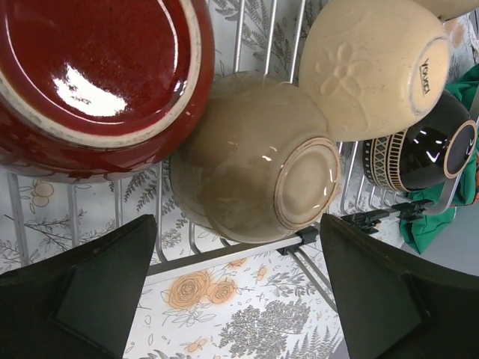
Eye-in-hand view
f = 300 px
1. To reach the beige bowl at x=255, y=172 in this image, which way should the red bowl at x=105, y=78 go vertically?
down
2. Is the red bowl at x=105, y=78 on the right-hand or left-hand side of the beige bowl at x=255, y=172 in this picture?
left
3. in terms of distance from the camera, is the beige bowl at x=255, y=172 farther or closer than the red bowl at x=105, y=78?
farther
